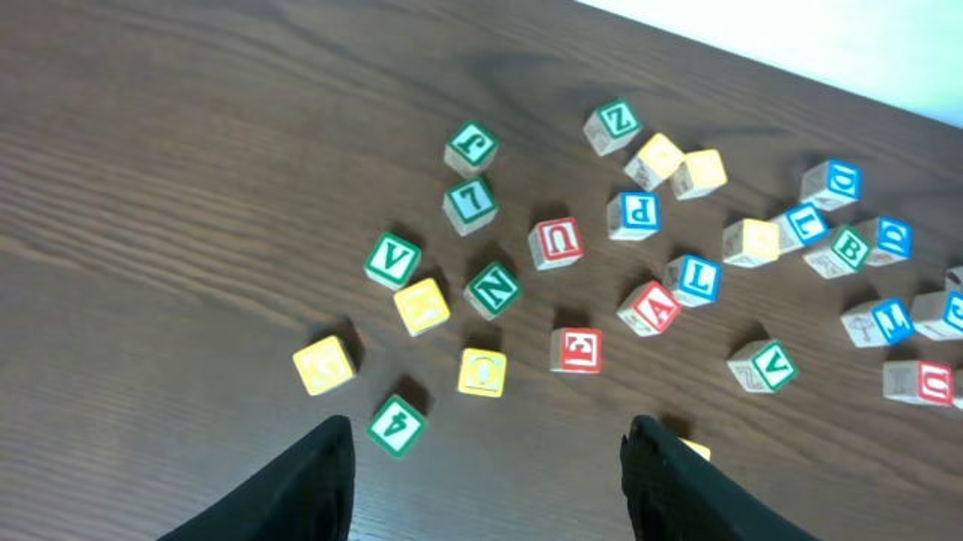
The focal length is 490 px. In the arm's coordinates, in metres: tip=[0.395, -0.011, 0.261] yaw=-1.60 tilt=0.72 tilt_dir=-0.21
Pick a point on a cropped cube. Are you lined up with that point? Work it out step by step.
Cropped cube: pixel (653, 164)
Where the gripper would land, going straight down: (423, 406)
Gap right in the picture ≈ 0.172 m
Gap up in the picture ≈ 0.187 m
Picture right, in the arm's axes = (cos(yaw), sin(yaw)) = (cos(-1.60), sin(-1.60)) = (-0.029, -1.000)
Picture up, in the arm's axes = (-sin(yaw), cos(yaw)) = (1.000, -0.029)
Move = gap right × picture right + gap up × picture up = 0.172 × (-0.029, -1.000) + 0.187 × (1.000, -0.029) = (0.182, -0.177) m
New position = tip + move = (0.395, -0.011) + (0.182, -0.177) = (0.577, -0.188) m
Distance to move = √(0.182² + (-0.177)²) = 0.254 m
Lined up (within 0.02 m)? 0.254 ≥ 0.02, so no
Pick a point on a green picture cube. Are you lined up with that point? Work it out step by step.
Green picture cube: pixel (470, 205)
Where the gripper would land, going straight down: (423, 406)
Gap right in the picture ≈ 0.027 m
Gap up in the picture ≈ 0.144 m
Picture right, in the arm's axes = (cos(yaw), sin(yaw)) = (cos(-1.60), sin(-1.60)) = (-0.029, -1.000)
Picture up, in the arm's axes = (-sin(yaw), cos(yaw)) = (1.000, -0.029)
Move = gap right × picture right + gap up × picture up = 0.027 × (-0.029, -1.000) + 0.144 × (1.000, -0.029) = (0.143, -0.031) m
New position = tip + move = (0.395, -0.011) + (0.143, -0.031) = (0.538, -0.042) m
Distance to move = √(0.143² + (-0.031)²) = 0.146 m
Lined up (within 0.02 m)? 0.146 ≥ 0.02, so no
